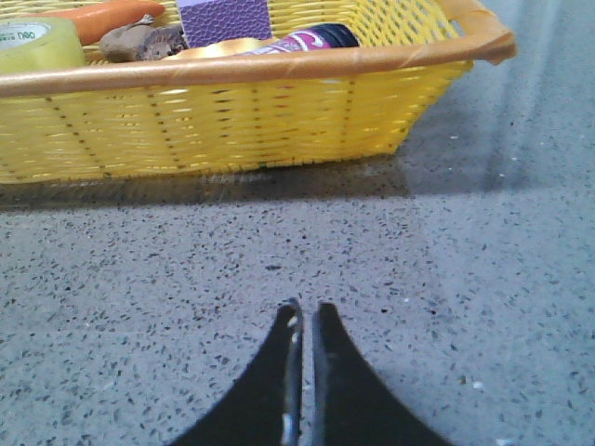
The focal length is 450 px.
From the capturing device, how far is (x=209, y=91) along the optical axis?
0.182 metres

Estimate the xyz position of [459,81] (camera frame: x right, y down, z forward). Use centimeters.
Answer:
(11.5, -9.6, 33.4)

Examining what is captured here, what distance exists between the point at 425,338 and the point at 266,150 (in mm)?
115

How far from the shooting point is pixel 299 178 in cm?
24.5

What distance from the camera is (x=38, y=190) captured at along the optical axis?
250 mm

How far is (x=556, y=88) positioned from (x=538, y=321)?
215 millimetres

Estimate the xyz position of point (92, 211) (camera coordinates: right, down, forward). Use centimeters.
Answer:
(-10.6, -0.1, 23.2)

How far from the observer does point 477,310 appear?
0.169m

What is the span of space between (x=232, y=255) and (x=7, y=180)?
136 millimetres

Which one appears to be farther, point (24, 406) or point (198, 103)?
point (198, 103)

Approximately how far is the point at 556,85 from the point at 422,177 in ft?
0.502

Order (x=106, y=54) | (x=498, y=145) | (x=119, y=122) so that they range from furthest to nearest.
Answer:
1. (x=106, y=54)
2. (x=498, y=145)
3. (x=119, y=122)

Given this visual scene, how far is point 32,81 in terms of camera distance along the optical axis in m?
0.175

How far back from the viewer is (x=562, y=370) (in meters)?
0.148

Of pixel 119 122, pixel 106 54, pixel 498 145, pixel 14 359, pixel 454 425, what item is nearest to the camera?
pixel 454 425

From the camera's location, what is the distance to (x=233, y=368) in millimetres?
156

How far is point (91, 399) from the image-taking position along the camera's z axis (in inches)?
5.92

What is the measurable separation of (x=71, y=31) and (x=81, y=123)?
0.137 m

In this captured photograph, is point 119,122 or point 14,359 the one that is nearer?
point 14,359

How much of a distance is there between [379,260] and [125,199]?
137 mm

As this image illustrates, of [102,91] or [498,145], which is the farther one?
[498,145]

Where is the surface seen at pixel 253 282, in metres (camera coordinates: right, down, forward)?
(-0.020, 0.028, 0.187)

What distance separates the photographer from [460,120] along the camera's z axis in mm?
286
